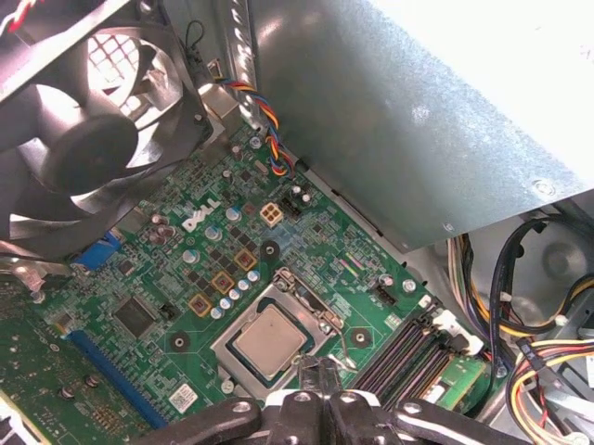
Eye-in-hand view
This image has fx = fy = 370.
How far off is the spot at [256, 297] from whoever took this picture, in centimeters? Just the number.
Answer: 22.0
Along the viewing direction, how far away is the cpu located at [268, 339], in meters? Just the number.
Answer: 0.211
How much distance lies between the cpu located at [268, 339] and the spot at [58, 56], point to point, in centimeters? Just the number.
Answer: 16.7
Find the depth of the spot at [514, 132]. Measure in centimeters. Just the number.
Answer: 9.7
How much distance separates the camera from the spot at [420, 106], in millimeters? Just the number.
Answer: 118
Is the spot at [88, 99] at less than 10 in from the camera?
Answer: Yes
